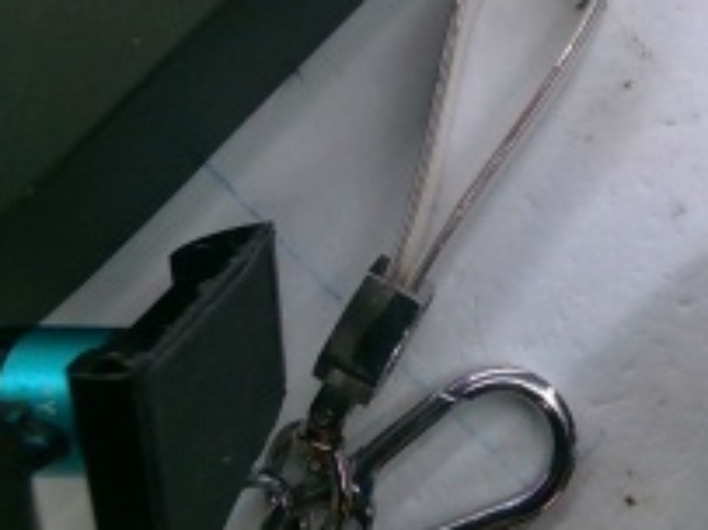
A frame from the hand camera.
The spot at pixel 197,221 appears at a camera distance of 12 cm.
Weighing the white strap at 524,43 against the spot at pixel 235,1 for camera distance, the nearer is the spot at pixel 235,1.
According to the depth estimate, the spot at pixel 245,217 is 12 cm from the camera.
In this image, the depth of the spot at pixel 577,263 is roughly 11 cm.
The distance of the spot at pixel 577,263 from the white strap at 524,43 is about 4 cm.
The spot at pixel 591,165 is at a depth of 11 cm.
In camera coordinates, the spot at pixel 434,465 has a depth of 11 cm.
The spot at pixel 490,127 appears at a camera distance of 11 cm.
